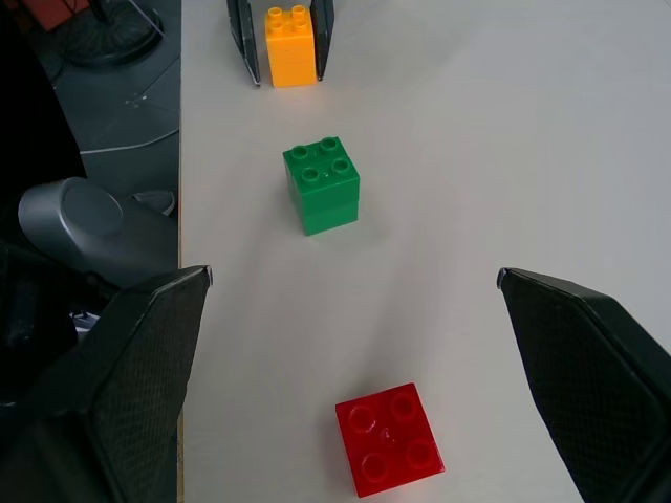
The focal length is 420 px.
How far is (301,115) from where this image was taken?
10.75 inches

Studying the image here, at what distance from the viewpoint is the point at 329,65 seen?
0.983 ft

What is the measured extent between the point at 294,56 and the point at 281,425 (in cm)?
22.1

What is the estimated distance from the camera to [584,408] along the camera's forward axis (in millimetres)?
69

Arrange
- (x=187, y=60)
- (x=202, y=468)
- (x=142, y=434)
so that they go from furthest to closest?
(x=187, y=60)
(x=202, y=468)
(x=142, y=434)

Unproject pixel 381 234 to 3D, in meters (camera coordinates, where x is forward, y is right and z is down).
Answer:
(0.221, 0.027, -0.009)

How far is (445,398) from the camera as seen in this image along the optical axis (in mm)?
171

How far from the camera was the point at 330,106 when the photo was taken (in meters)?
0.277

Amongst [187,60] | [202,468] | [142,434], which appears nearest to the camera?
[142,434]

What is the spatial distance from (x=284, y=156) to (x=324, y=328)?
83 mm

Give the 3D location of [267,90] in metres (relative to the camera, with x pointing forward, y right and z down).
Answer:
(0.288, -0.043, -0.112)

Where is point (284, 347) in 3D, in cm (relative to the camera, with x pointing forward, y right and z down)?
(18.9, -2.1, 4.4)

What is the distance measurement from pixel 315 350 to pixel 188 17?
307 mm

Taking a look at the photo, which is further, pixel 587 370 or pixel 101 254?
pixel 101 254

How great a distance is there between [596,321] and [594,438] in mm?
19

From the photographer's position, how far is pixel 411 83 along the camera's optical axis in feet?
0.939

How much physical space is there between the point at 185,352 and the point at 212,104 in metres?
0.240

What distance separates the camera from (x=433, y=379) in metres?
0.176

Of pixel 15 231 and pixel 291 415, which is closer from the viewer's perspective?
pixel 291 415

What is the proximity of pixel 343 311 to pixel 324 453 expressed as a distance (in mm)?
63

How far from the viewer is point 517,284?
0.306 feet

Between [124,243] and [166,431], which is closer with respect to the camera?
[166,431]

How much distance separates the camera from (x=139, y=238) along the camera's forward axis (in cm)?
40.9
